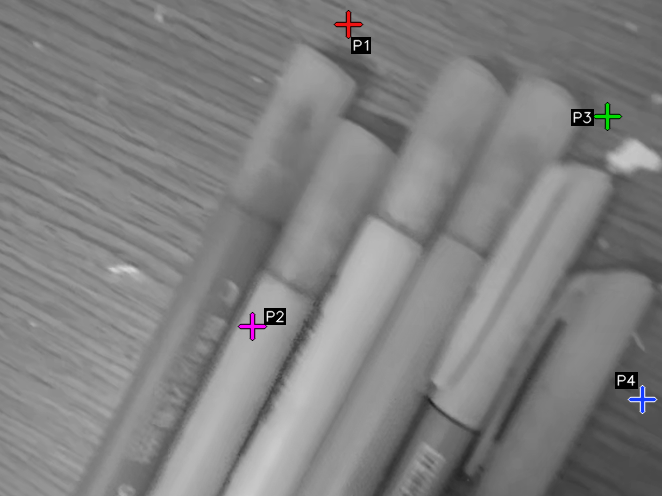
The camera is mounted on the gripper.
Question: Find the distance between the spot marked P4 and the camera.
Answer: 12.3 centimetres

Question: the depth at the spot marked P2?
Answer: 13.2 centimetres

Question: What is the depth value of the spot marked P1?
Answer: 14.7 centimetres

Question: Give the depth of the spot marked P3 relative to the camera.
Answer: 13.1 centimetres

